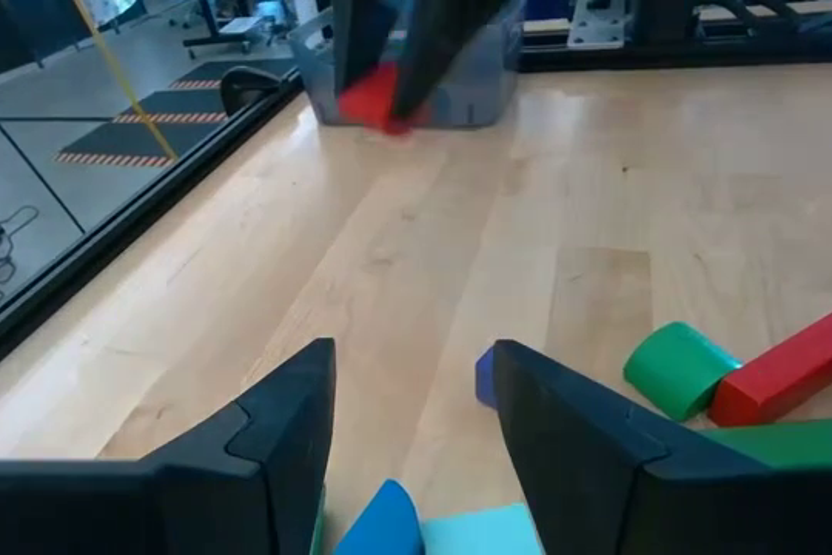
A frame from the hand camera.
**Question:** Were this image turned on its side clockwise, would the green cylinder at (677,367) be shown below or above the light blue block at (495,531)?
1: below
2: above
**Answer:** 1

**Question:** Would tapping the green cylinder at (677,367) from the left move it closer to the middle of the image?
1: yes
2: no
**Answer:** 2

**Question:** Would sliding the green block at (817,441) rightward in the image start closing the horizontal gap to the light blue block at (495,531)?
1: no
2: yes
**Answer:** 1

**Question:** Are both of these false from the camera's view: 'the green block at (817,441) is left of the gripper' and 'the gripper is right of the green block at (817,441)'?
1: no
2: yes
**Answer:** 2

